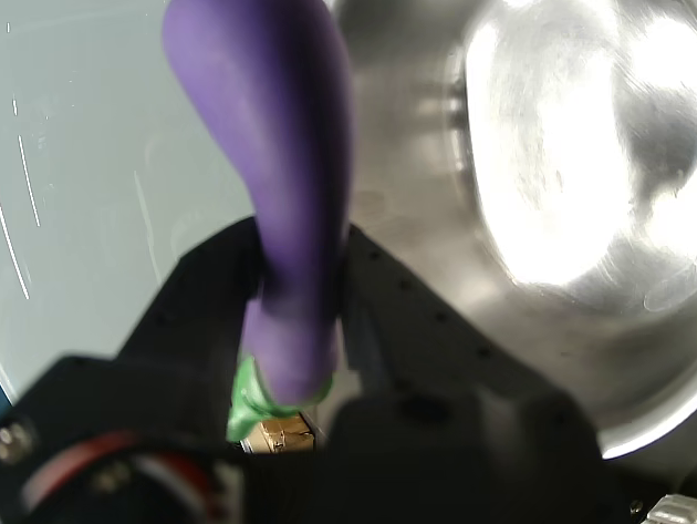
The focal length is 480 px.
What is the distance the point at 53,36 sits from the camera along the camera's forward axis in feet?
0.960

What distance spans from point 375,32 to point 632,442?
0.214m

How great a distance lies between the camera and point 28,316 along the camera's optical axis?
1.250ft

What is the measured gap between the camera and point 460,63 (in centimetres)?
24.7

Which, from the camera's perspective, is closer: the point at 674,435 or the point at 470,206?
the point at 674,435

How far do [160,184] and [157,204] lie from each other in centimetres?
2.0

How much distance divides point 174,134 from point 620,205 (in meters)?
0.362

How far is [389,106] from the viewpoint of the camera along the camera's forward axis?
24.7 cm

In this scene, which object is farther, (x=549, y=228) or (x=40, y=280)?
(x=40, y=280)

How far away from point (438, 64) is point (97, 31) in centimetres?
28.3

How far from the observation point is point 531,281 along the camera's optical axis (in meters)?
0.249

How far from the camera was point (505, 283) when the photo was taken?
257mm

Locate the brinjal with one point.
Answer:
[284,174]

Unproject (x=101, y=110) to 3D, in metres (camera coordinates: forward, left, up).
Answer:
(0.348, 0.212, 0.132)

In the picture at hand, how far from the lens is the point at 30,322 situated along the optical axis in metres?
0.385

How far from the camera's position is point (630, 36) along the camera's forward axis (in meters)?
0.163

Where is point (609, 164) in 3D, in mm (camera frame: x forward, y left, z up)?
(199, -127, 48)

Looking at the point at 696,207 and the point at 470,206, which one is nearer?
the point at 696,207
